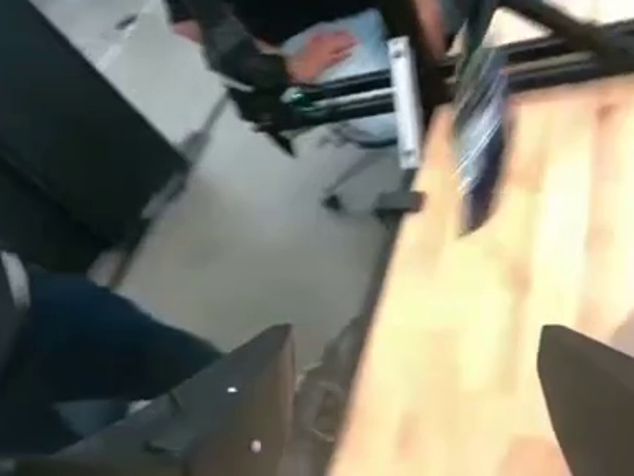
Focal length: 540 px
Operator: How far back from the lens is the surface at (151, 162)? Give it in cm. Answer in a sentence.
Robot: The surface at (151, 162) sits 256.5 centimeters from the camera.
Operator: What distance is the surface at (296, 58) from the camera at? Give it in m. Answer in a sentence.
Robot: The range from the camera to the surface at (296, 58) is 0.848 meters.
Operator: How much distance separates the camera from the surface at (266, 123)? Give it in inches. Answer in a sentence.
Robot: The camera is separated from the surface at (266, 123) by 33.4 inches.
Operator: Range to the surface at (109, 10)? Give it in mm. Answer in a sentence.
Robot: The depth of the surface at (109, 10) is 5043 millimeters.
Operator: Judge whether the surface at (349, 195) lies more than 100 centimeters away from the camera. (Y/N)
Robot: Y
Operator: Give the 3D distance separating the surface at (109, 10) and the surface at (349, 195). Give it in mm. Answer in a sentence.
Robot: The actual distance between the surface at (109, 10) and the surface at (349, 195) is close to 4090 millimeters.
